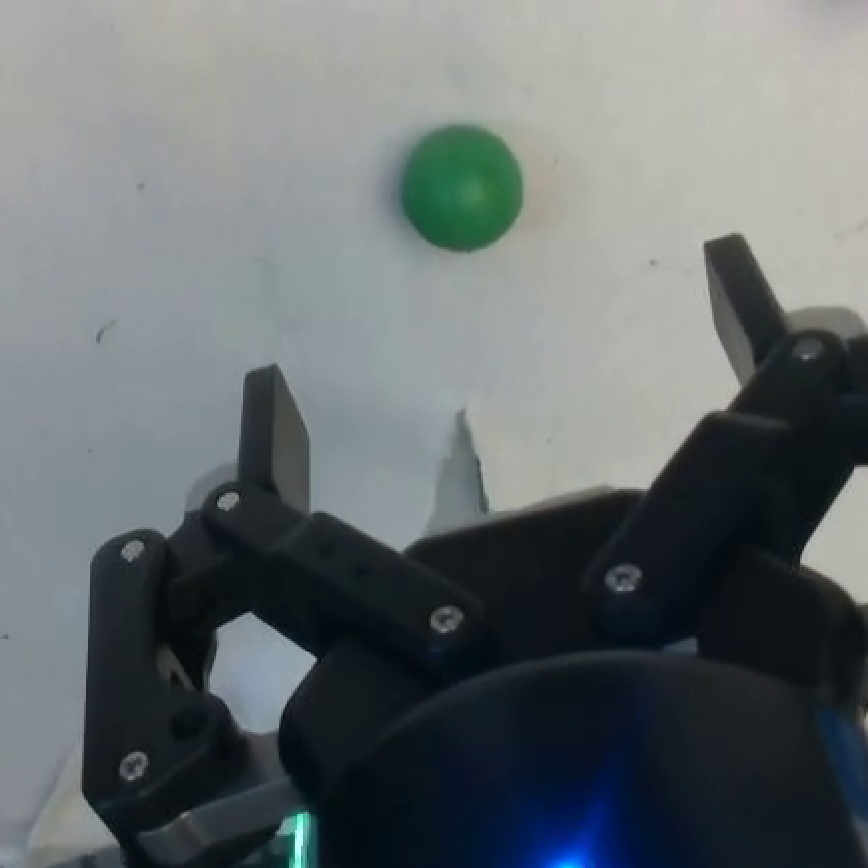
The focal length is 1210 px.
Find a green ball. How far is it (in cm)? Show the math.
Location: (459, 180)
Edges: (461, 126), (461, 250)
Span in the image = 250 - 126 = 124 px
True span: about 4.2 cm
Depth = focal length * true span / span in the image = 1210 * 4.2 / 124 = 41.0 cm
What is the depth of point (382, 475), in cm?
55.5
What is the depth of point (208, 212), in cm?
47.1
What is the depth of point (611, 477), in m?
0.546
